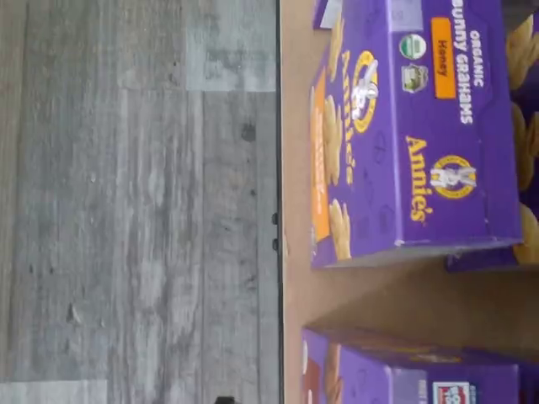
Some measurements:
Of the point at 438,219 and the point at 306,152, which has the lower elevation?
point at 306,152
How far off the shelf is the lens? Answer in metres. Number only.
0.377
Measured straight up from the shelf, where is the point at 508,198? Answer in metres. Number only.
0.201
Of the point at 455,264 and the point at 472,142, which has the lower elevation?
point at 455,264
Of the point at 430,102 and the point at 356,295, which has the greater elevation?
point at 430,102
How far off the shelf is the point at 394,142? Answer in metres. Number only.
0.200
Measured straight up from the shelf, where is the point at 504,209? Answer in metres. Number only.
0.201
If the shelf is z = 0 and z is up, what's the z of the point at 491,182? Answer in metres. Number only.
0.202
